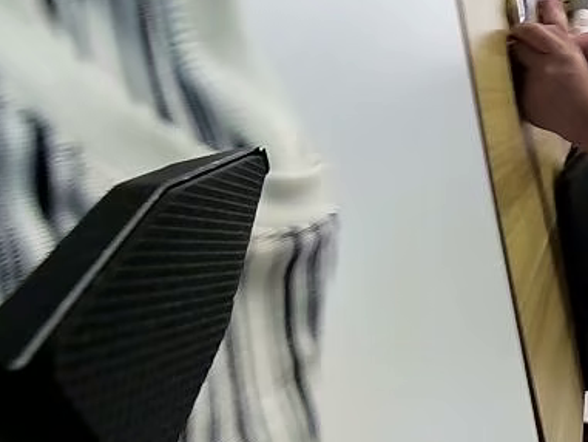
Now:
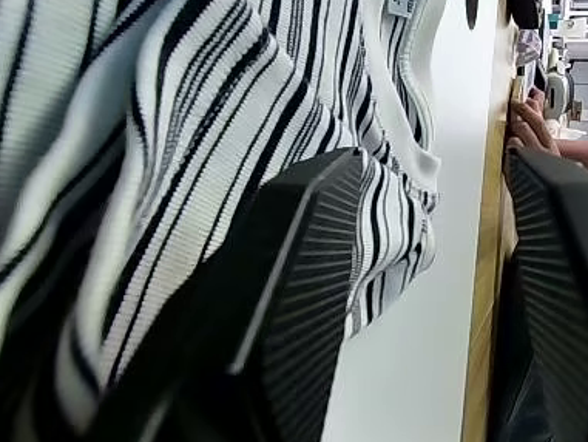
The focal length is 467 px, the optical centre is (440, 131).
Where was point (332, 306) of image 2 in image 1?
on the gripper
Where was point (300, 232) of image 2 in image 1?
on the gripper
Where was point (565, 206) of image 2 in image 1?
on the gripper
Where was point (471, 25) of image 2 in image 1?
out of view
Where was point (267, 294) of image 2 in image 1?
on the gripper
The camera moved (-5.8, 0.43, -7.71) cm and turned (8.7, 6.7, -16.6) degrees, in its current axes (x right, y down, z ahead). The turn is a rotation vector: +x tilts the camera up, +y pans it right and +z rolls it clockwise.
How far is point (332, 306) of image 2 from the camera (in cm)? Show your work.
Match in image 1: it moves with the camera, so can't triangulate
Depth by eye ≈ 8.6 cm
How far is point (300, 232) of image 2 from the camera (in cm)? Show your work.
Match in image 1: it moves with the camera, so can't triangulate
Depth by eye ≈ 6.9 cm
